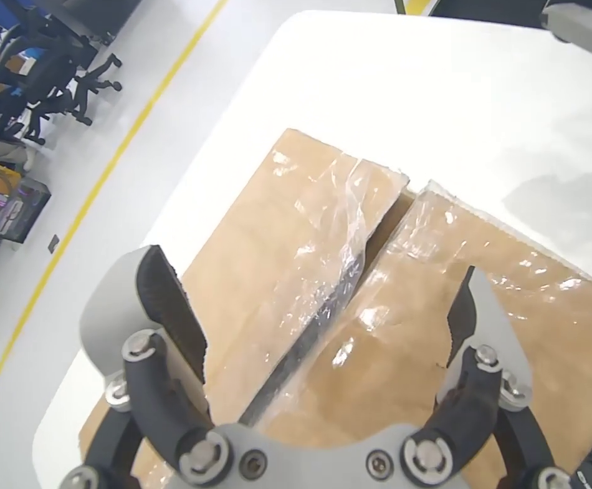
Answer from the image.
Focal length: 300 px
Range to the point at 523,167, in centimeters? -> Around 29cm.
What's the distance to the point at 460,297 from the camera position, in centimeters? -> About 11cm from the camera.
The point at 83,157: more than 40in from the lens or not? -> yes
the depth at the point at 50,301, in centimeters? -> Depth: 192cm.
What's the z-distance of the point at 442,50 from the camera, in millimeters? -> 374mm, roughly.
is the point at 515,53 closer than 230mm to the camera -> no
